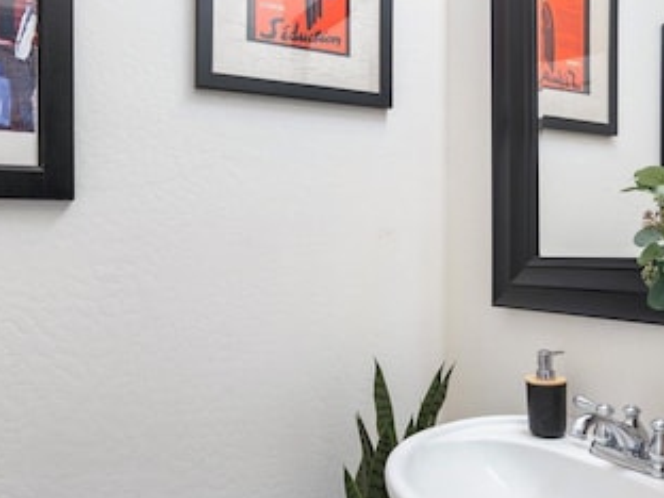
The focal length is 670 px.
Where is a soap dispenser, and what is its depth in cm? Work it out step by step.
Pixel: (545, 399)
Endpoints: (545, 350), (545, 437)
Apparent size = 437 - 350 = 87 px
Real size ~ 15.7 cm
Distance = focal length * real size / apparent size = 670 * 15.7 / 87 = 120.9 cm
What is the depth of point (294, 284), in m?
1.427
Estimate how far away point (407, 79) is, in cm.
156.7
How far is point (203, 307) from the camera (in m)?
1.342
